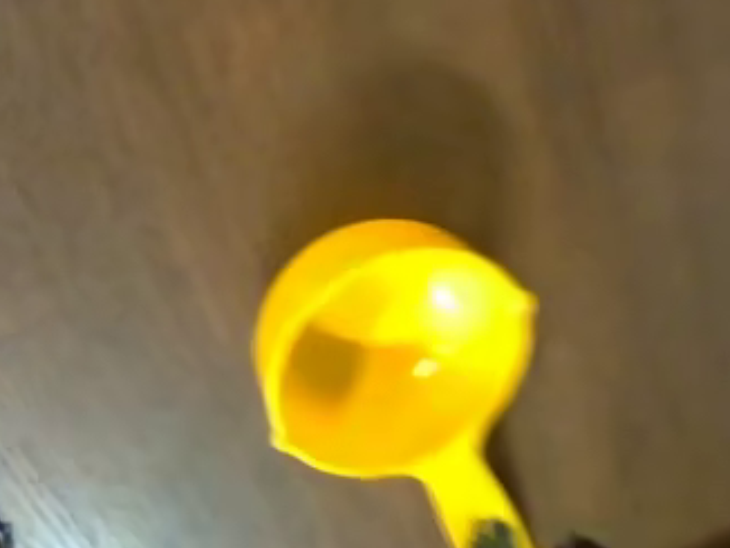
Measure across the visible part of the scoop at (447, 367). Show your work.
Physical size ≈ 6.2 cm
Endpoints: (371, 478), (512, 276)
Apparent size = √((512 - 371)² + (478 - 276)²) = 246 px
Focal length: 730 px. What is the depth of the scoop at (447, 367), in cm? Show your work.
Depth = focal length · physical size / apparent size = 730 · 6.2 / 246 = 18.4 cm
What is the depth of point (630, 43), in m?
0.186
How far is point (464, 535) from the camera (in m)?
0.229
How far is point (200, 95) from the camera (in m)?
0.170
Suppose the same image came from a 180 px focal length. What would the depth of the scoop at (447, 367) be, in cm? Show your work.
Depth = focal length · physical size / apparent size = 180 · 6.2 / 246 = 4.5 cm
